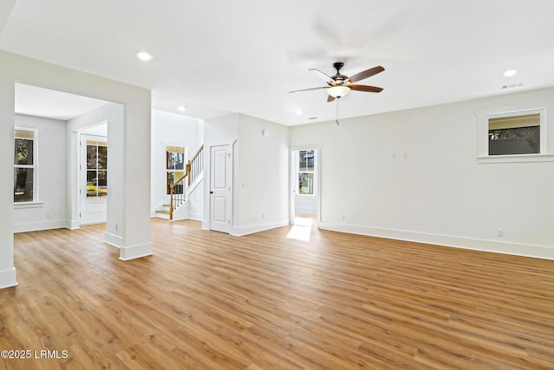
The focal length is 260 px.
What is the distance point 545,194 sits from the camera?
438 centimetres

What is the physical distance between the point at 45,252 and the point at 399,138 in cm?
721

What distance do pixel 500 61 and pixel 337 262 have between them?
3512mm

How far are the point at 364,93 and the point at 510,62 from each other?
1921 mm

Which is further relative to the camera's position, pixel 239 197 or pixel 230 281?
pixel 239 197

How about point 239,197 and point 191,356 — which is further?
point 239,197

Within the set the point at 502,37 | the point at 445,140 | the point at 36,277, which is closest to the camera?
the point at 502,37

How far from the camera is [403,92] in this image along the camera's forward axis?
4582 mm

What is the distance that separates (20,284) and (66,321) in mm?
1462

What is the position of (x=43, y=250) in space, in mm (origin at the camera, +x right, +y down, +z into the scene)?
(-4183, 1166, 4659)

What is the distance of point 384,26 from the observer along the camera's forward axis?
2.60m

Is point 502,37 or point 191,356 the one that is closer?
point 191,356

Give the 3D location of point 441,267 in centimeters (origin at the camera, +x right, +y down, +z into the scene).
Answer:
(247, 124, 390)

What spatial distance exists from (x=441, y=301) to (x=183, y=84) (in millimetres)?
4556

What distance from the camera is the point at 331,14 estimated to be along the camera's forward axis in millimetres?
2417

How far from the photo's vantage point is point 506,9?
2.33m

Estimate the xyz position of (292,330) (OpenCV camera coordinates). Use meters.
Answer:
(0.14, 1.26, 2.26)

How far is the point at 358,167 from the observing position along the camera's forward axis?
6.32m

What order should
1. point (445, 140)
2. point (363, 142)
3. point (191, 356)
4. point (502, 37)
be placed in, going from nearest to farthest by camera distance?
point (191, 356) < point (502, 37) < point (445, 140) < point (363, 142)

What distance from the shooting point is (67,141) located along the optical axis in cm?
666

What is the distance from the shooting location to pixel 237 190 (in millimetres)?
6033

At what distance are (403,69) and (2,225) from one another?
17.8 feet

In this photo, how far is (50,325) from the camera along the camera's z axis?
2.31m
